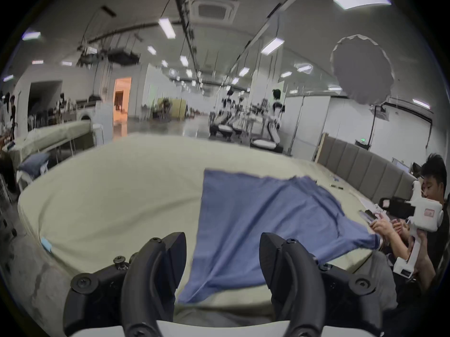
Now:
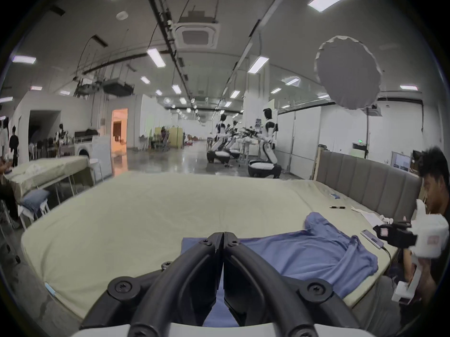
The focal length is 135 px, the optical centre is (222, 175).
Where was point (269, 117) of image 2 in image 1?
[278, 97]
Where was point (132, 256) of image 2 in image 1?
[146, 198]
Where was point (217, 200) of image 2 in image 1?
[227, 160]
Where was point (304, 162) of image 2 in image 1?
[306, 147]
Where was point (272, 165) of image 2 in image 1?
[274, 144]
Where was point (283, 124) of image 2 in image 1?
[290, 108]
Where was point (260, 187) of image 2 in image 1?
[265, 157]
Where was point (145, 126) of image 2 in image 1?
[148, 96]
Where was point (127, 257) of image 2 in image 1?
[140, 199]
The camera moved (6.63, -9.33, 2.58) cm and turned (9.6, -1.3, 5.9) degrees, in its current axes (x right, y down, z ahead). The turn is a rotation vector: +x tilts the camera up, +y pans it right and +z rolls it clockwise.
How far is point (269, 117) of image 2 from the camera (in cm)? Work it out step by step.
In image 1: (278, 97)
Lens distortion: too large to triangulate
Depth ≈ 263.4 cm
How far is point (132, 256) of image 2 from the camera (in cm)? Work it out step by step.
In image 1: (146, 198)
Lens distortion: too large to triangulate
Depth ≈ 27.5 cm
